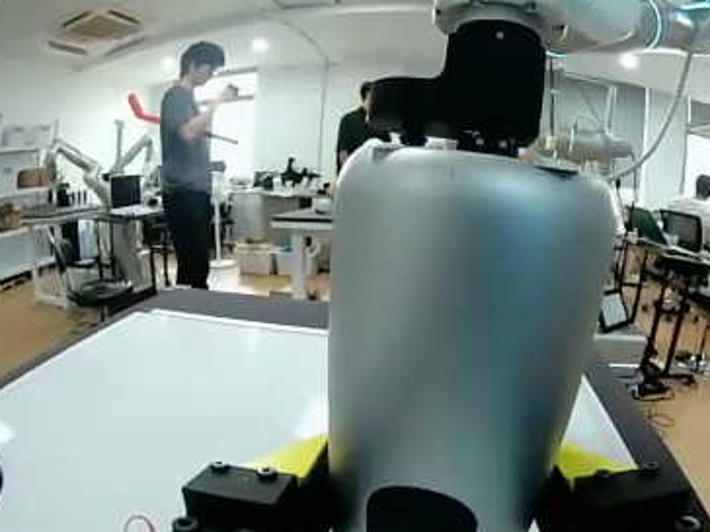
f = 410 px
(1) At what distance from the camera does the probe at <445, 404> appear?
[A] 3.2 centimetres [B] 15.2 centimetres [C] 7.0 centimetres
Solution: C
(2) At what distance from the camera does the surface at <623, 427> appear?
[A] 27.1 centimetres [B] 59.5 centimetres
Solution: A
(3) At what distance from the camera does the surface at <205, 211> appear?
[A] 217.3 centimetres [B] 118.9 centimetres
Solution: A
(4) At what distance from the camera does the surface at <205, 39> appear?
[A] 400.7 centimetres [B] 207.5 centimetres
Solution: A
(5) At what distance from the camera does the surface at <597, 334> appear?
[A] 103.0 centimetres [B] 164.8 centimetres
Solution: B
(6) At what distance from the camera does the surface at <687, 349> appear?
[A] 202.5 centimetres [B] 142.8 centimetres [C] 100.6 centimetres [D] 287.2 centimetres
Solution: A
